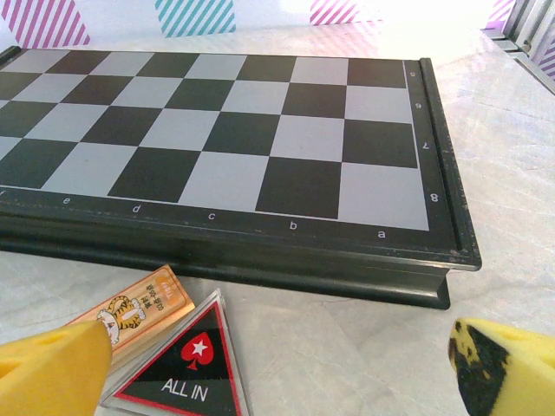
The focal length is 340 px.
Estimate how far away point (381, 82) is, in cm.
23.4
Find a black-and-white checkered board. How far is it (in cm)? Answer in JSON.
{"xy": [234, 131], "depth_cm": 20.6}
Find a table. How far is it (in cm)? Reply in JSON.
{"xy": [512, 173], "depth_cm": 22.8}
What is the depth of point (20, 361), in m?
0.070
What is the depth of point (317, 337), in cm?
16.4
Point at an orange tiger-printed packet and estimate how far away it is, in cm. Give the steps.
Location: (144, 303)
Edges: (117, 293), (151, 345)
Size in the image = sqrt((151 - 117)^2 + (345 - 293)^2) = 62 px
True size: about 3.1 cm
Distance from the camera = focal length * true size / size in the image = 340 * 3.1 / 62 = 17.0 cm
